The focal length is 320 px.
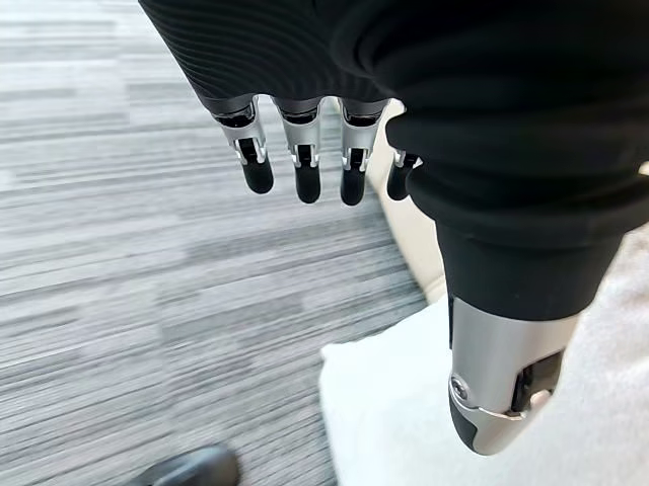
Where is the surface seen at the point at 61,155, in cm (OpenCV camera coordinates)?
(-44.4, -17.3, 52.0)

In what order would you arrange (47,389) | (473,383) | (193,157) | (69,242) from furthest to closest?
(193,157), (69,242), (47,389), (473,383)

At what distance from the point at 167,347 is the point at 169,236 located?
174 mm

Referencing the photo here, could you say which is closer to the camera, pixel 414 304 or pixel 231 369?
pixel 231 369

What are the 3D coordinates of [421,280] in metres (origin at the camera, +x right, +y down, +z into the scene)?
(0.138, 0.032, 0.489)

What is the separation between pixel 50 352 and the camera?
0.40 meters

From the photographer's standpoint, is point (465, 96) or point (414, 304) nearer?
point (465, 96)

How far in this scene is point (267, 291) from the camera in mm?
492

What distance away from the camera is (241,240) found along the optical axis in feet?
1.71

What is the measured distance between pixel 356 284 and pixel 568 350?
0.35 m

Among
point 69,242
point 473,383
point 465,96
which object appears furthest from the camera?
point 69,242

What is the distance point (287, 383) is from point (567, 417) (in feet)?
1.08

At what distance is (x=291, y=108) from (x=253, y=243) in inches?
15.91

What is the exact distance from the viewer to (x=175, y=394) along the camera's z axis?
406mm

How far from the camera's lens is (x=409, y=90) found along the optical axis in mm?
53

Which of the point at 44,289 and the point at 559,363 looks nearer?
the point at 559,363

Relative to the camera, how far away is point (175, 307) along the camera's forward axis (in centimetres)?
45.2

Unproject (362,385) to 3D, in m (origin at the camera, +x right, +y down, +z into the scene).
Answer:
(0.034, 0.140, 0.355)

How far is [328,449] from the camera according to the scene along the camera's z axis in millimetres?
417

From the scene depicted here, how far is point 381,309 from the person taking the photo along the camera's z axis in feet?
1.71

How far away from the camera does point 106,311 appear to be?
431mm

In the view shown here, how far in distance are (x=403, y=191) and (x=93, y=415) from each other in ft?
1.46

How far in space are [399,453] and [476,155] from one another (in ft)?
1.03
